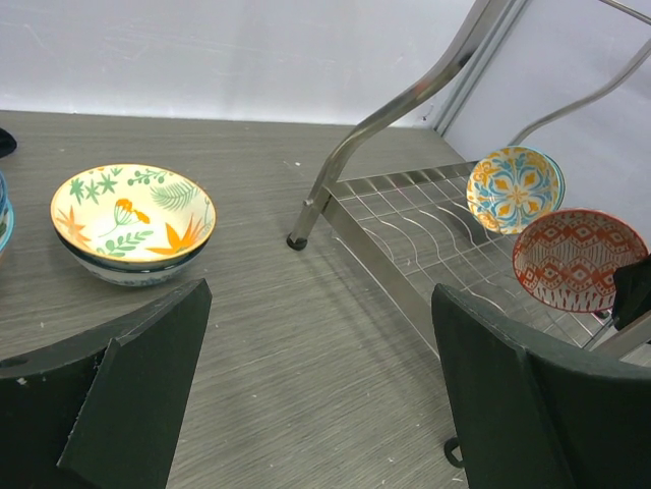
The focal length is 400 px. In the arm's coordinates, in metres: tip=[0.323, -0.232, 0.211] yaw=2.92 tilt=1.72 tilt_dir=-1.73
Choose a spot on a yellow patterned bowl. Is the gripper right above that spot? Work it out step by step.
Yellow patterned bowl: at (132, 216)
Going straight down, the gripper lands at: (221, 471)
Error right in the picture ≈ -0.127 m
Error up in the picture ≈ 0.190 m
Picture right, in the arm's axes = (cos(yaw), sin(yaw)) = (cos(2.92), sin(2.92)) = (-0.976, 0.220)
Picture up, in the arm's axes = (-sin(yaw), cos(yaw)) = (-0.220, -0.976)
Move = error right * picture right + error up * picture up = -0.127 * (-0.976, 0.220) + 0.190 * (-0.220, -0.976) = (0.082, -0.213) m
New position = tip + move = (0.323, -0.232) + (0.082, -0.213) = (0.405, -0.445) m
Length of the move = sqrt(0.082^2 + (-0.213)^2) = 0.228 m
Lined up (within 0.02 m)? 0.228 >= 0.02, so no
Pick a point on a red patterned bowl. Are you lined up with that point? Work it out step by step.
Red patterned bowl: at (568, 254)
Going straight down, the gripper lands at: (221, 471)
Error right in the picture ≈ 0.309 m
Error up in the picture ≈ 0.215 m
Picture right, in the arm's axes = (cos(yaw), sin(yaw)) = (cos(2.92), sin(2.92)) = (-0.976, 0.220)
Picture up, in the arm's axes = (-sin(yaw), cos(yaw)) = (-0.220, -0.976)
Move = error right * picture right + error up * picture up = 0.309 * (-0.976, 0.220) + 0.215 * (-0.220, -0.976) = (-0.349, -0.142) m
New position = tip + move = (0.323, -0.232) + (-0.349, -0.142) = (-0.026, -0.374) m
Length of the move = sqrt((-0.349)^2 + (-0.142)^2) = 0.377 m
Lined up (within 0.02 m)? 0.377 >= 0.02, so no
